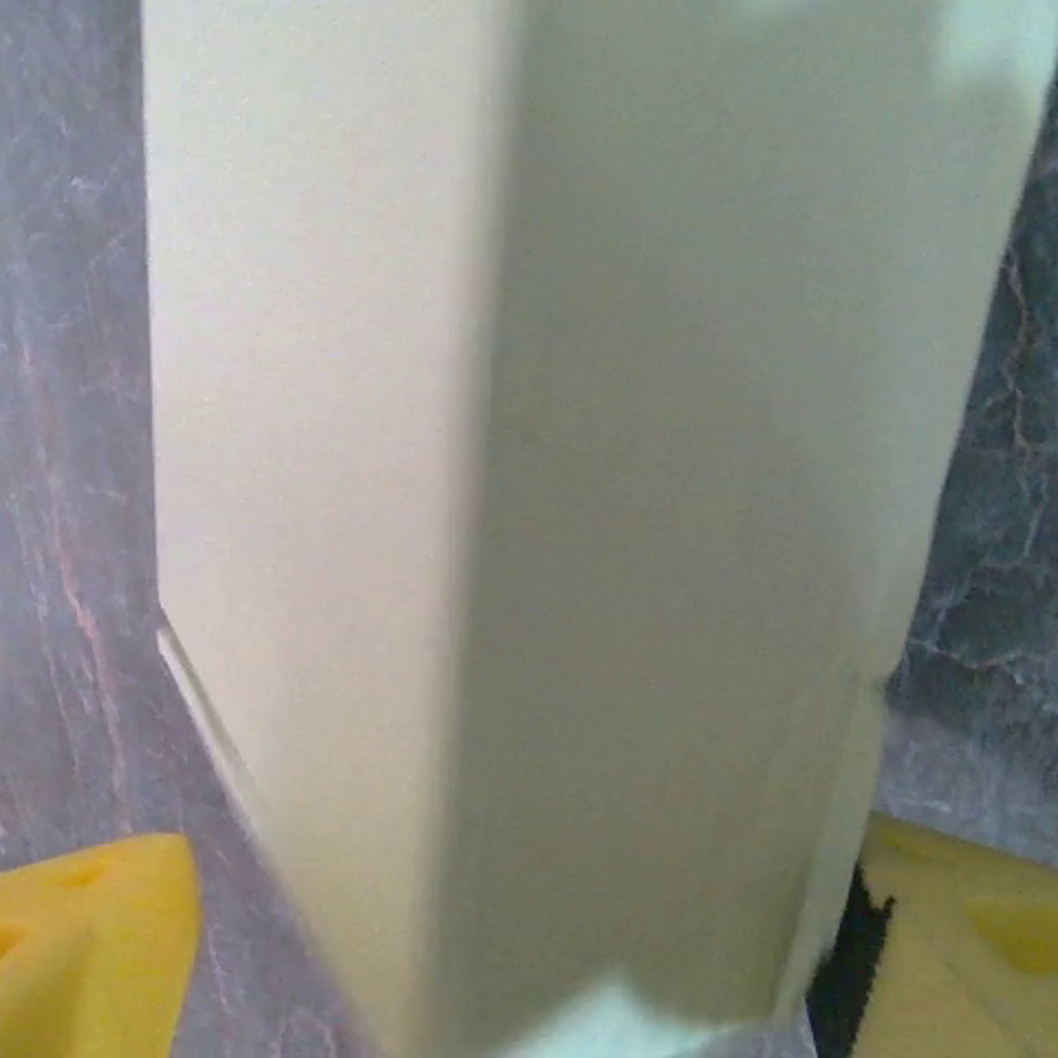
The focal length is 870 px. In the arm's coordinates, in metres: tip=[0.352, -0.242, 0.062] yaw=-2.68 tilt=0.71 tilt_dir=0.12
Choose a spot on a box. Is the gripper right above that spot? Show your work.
Box: pixel (620, 486)
Going straight down, the gripper lands at: (696, 701)
Error right in the picture ≈ 0.020 m, ignoring height (the point only appears left of the landing spot because of the viewpoint)
Error up in the picture ≈ 0.043 m
Picture right, in the arm's axes = (cos(yaw), sin(yaw)) = (cos(-2.68), sin(-2.68)) = (-0.895, -0.445)
Picture up, in the arm's axes = (-sin(yaw), cos(yaw)) = (0.445, -0.895)
Move = error right × picture right + error up × picture up = 0.020 × (-0.895, -0.445) + 0.043 × (0.445, -0.895) = (0.001, -0.047) m
Target = tip + move = (0.352, -0.242) + (0.001, -0.047) = (0.353, -0.289) m
Distance to move = √(0.001² + (-0.047)²) = 0.047 m
Lined up (within 0.02 m)? 0.047 ≥ 0.02, so no
